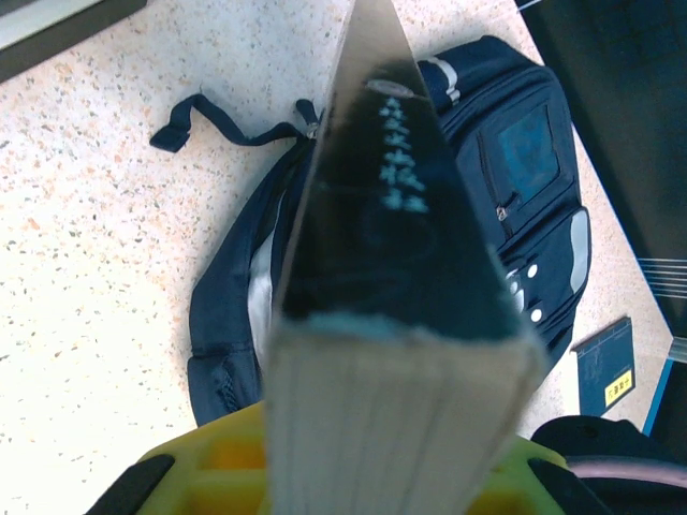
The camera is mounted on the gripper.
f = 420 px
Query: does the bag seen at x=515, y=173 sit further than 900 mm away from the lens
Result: no
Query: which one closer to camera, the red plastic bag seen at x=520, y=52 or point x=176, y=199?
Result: I don't see a red plastic bag.
